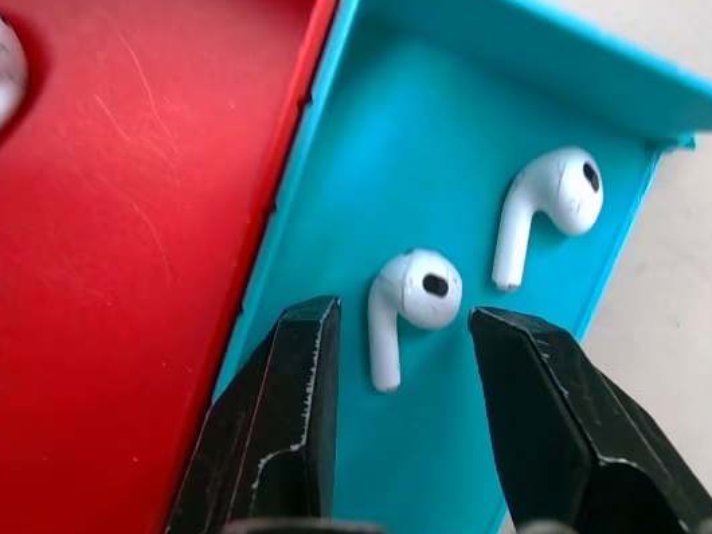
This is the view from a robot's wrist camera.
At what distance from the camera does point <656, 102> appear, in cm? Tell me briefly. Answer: From the lens, point <656, 102> is about 9 centimeters away.
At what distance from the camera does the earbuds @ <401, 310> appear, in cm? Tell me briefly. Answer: From the lens, the earbuds @ <401, 310> is about 10 centimeters away.
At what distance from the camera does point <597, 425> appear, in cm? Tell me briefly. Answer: From the lens, point <597, 425> is about 6 centimeters away.
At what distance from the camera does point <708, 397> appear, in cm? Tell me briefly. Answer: From the lens, point <708, 397> is about 12 centimeters away.
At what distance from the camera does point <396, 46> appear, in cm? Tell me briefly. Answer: From the lens, point <396, 46> is about 10 centimeters away.
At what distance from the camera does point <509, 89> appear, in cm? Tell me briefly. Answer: From the lens, point <509, 89> is about 10 centimeters away.
